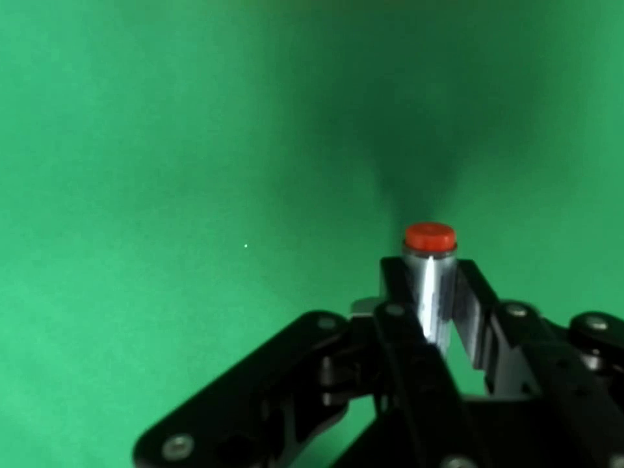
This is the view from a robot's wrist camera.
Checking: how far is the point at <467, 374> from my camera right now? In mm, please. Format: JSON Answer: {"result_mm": 245}
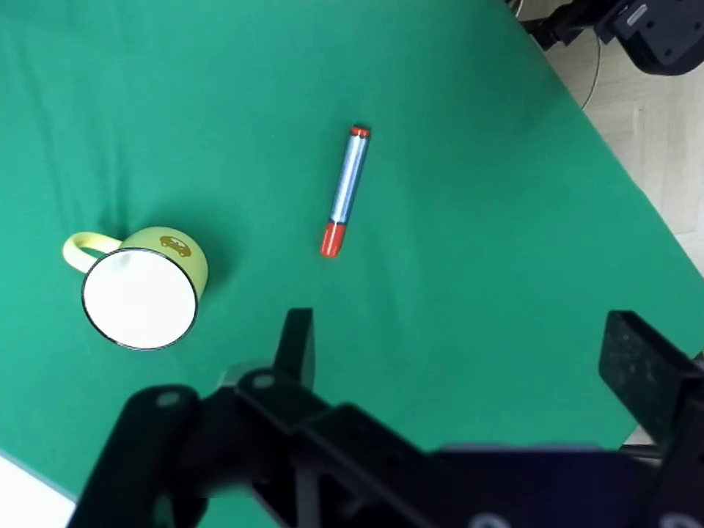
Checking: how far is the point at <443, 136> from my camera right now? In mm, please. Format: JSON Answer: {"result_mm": 513}
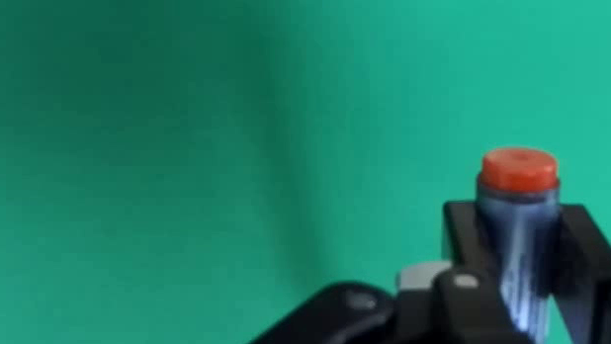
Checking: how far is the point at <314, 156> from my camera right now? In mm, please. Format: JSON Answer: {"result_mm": 356}
